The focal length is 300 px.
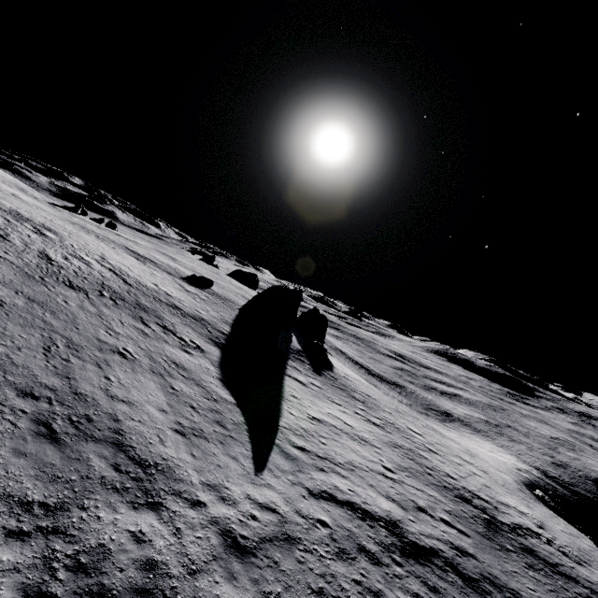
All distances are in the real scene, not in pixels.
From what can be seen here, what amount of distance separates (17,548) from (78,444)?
2892 mm

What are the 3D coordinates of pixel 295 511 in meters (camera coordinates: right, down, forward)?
(-0.11, 7.29, 10.25)

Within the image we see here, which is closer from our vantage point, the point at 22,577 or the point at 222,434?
the point at 22,577

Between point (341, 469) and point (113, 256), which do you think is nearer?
point (341, 469)

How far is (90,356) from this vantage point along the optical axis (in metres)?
12.1

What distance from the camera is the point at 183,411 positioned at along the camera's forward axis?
12391mm

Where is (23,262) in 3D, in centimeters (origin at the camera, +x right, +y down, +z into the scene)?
(-1462, -196, 1588)

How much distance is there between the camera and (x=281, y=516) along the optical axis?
976 cm

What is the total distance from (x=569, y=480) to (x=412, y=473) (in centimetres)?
7209

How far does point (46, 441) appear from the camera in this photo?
792cm

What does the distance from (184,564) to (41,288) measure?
46.5ft

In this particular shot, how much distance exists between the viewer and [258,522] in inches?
358

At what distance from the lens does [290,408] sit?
1817cm

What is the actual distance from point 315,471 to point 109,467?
27.1 ft

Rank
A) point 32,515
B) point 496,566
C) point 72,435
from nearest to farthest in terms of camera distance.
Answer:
1. point 32,515
2. point 72,435
3. point 496,566

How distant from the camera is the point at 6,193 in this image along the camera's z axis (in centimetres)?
2977

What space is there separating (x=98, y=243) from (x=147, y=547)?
102ft

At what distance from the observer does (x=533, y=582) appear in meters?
12.8

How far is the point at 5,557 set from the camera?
18.0ft

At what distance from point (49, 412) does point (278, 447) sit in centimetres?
863

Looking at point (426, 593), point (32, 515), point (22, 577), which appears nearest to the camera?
point (22, 577)

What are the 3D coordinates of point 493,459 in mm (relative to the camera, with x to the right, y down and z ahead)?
(30257, 24888, 46438)

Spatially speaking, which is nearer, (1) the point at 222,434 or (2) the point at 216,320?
(1) the point at 222,434
